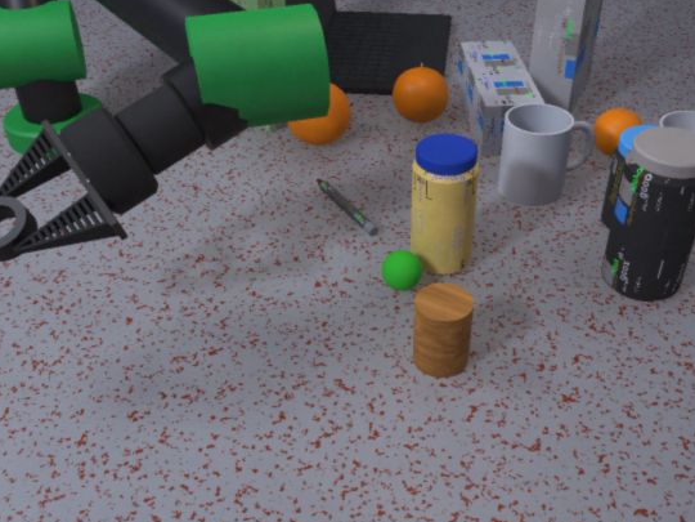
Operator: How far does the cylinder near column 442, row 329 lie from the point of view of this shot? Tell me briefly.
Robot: 63.3 cm, roughly.
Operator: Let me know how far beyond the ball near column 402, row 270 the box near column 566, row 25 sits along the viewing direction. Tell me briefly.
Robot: 20.8 cm.
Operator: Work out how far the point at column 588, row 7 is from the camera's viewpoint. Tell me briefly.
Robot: 95.8 cm or so.
